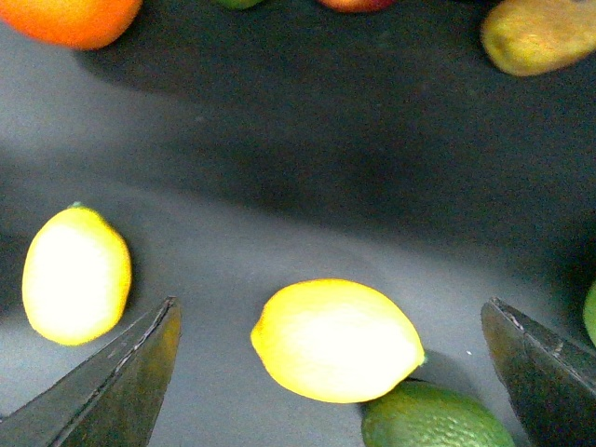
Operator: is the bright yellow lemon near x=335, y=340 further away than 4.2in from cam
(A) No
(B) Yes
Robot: (B)
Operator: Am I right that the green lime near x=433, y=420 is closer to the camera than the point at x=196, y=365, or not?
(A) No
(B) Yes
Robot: (B)
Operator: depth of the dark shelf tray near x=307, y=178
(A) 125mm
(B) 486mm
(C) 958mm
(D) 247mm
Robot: (D)
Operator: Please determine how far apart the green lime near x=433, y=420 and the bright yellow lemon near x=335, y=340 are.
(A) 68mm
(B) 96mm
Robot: (A)
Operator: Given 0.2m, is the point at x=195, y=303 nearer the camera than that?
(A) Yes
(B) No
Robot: (B)
